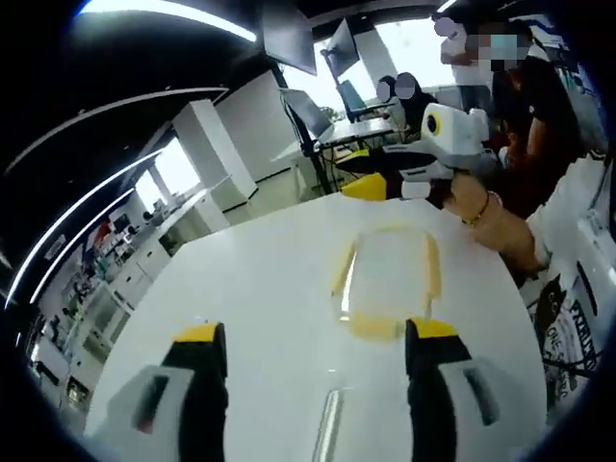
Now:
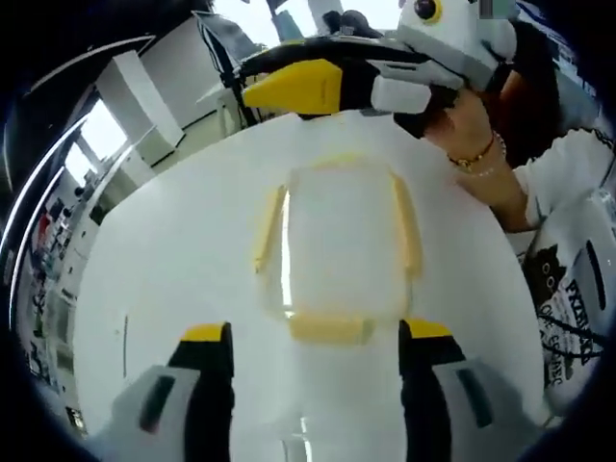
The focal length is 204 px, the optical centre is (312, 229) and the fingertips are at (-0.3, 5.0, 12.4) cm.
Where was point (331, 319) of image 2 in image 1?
[373, 322]
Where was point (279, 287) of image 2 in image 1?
[341, 301]
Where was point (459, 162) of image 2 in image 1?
[466, 222]
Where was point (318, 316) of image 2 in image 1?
[365, 320]
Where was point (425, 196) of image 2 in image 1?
[450, 249]
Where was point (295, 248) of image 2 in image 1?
[357, 281]
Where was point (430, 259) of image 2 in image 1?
[446, 288]
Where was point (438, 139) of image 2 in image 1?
[452, 208]
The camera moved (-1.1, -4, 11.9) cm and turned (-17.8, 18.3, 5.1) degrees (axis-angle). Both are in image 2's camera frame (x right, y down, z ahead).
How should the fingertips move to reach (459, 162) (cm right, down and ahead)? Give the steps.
In image 1: (466, 222)
Lens distortion: large, but it has little effect on this depth
Without the rotation = (466, 222) rotated by (17.8, -18.3, -5.1) degrees = (384, 152)
Shift in x = 384 - 459 = -75 px
Pixels from centre = 384 - 312 = 72 px
Depth = (focal length × move right - pixels from centre × move ahead) / shift = (204 × (-1.1) - 72 × 11.9) / (-75) = (-224.4 - 856.8) / (-75) = -1081.2 / (-75) = 14.4 cm
Right of the camera ≈ 13.6 cm
Down from the camera ≈ -6.2 cm
From the fingertips = (right, down, depth) - fingertips = (13.6, -6.2, 14.4) - (-0.3, 5.0, 12.4) = (13.9, -11.2, 2.0) cm
If I closed now, would that point be between the fingertips? no
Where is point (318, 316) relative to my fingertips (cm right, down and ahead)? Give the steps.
In image 1: (365, 320)
Lens distortion: too large to triangulate
Estimated depth ≈ 16.7 cm
Right of the camera ≈ 0.5 cm
Down from the camera ≈ 7.5 cm
From the fingertips = (right, down, depth) - fingertips = (0.5, 7.5, 16.7) - (-0.3, 5.0, 12.4) = (0.8, 2.5, 4.3) cm
If I closed now, would that point be between the fingertips? no
